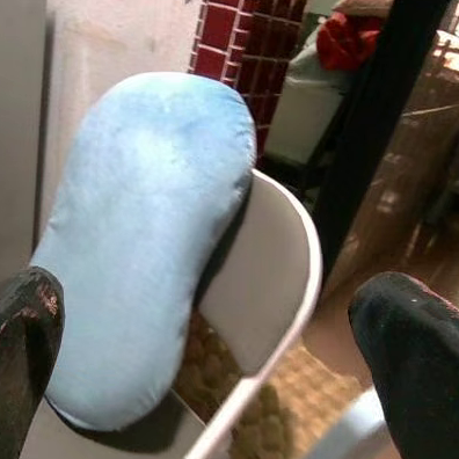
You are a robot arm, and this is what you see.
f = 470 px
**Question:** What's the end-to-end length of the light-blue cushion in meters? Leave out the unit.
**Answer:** 0.467

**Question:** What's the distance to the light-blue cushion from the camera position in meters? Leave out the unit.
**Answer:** 0.565

